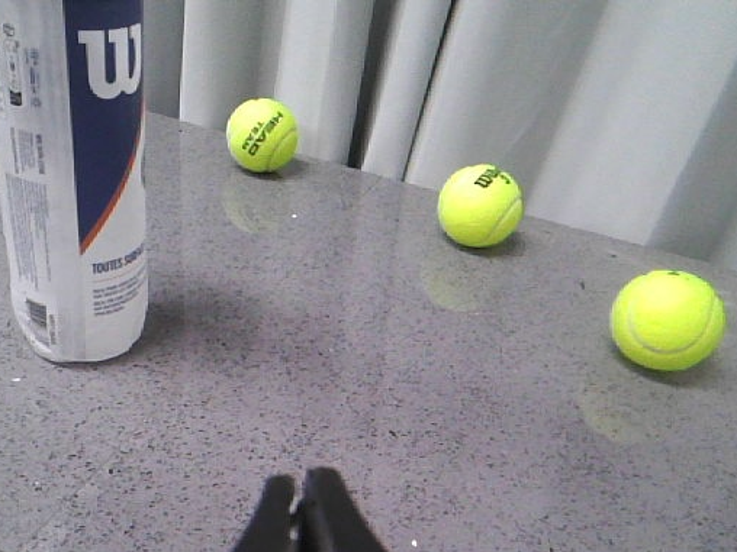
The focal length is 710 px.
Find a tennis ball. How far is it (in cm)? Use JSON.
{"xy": [669, 312], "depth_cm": 44.3}
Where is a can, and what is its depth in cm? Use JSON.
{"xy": [60, 58], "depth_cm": 30.3}
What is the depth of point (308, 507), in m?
0.098
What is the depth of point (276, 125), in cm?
63.3
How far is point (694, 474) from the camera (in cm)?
40.0
